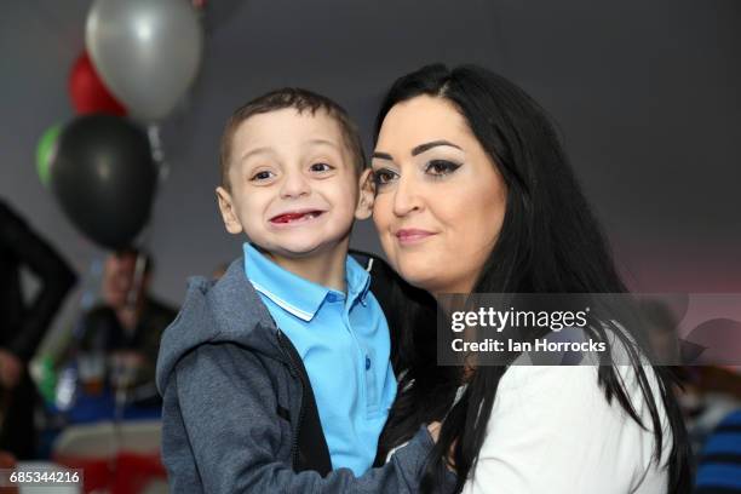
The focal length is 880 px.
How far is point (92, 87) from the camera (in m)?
3.697
